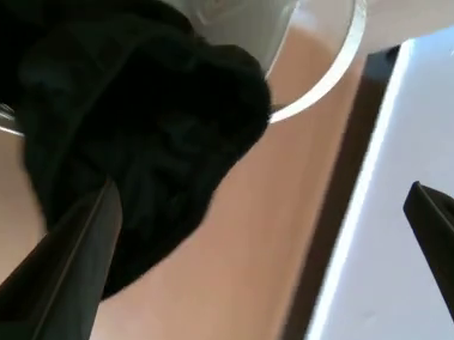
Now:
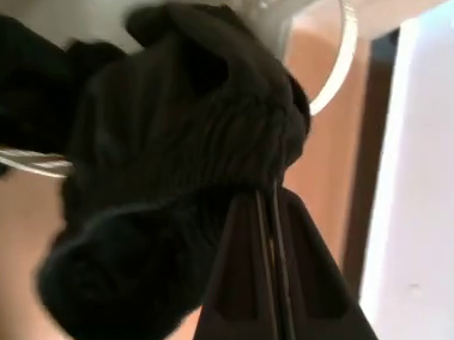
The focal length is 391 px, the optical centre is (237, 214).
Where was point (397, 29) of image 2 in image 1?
[396, 47]
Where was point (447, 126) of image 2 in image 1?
[430, 155]
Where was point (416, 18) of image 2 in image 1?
[416, 40]
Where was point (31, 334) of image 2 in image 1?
out of view
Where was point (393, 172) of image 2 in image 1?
[366, 195]
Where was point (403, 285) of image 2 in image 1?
[356, 313]
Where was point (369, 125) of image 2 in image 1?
[350, 141]
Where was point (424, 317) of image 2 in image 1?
out of view
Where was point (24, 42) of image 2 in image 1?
out of view
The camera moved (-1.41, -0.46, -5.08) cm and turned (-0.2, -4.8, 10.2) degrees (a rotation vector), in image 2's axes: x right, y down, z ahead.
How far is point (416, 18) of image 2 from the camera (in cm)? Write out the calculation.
Match in image 1: (416, 40)
Lens distortion: small
Without the rotation = (416, 40) rotated by (0.2, 4.8, -10.2) degrees = (422, -2)
Disparity in y = -2 - 18 = -20 px
Pixels from centre = -2 - 214 = -216 px
Depth = (focal length × move down - pixels from centre × move ahead) / disparity = (391 × (-0.46) - (-216) × (-5.08)) / (-20) = (-179.86 - 1097.28) / (-20) = -1277.14 / (-20) = 63.9 cm
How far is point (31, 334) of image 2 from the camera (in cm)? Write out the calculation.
Match in image 1: out of view, so can't triangulate
Estimated depth ≈ 65.8 cm
